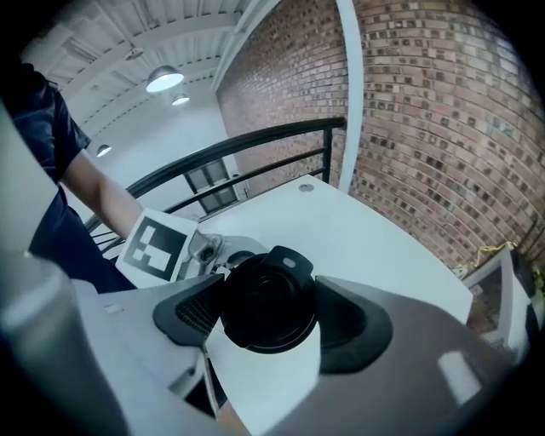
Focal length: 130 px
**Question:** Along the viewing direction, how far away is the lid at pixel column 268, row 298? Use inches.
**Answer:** 3.8

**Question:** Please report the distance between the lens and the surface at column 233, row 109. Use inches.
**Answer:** 101.2

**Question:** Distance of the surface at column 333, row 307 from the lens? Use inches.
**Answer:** 2.9

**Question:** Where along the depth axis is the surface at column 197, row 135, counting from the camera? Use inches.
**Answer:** 148.5

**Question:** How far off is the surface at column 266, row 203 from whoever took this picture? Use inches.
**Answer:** 19.0

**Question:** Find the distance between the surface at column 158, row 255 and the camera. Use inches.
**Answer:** 3.9

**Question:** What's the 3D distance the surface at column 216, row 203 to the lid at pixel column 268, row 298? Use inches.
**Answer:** 157.4

